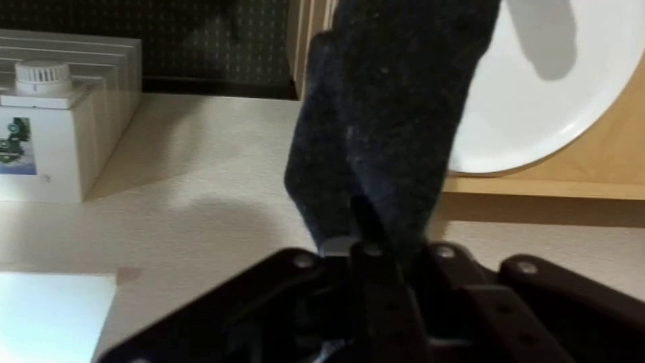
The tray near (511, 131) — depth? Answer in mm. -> 519 mm
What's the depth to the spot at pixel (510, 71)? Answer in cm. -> 49.3 cm
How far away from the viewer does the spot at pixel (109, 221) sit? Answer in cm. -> 61.3 cm
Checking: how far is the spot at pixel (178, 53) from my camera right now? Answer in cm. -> 116.9 cm
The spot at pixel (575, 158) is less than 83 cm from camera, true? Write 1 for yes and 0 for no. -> 1
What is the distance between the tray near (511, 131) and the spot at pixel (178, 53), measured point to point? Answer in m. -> 0.884 m
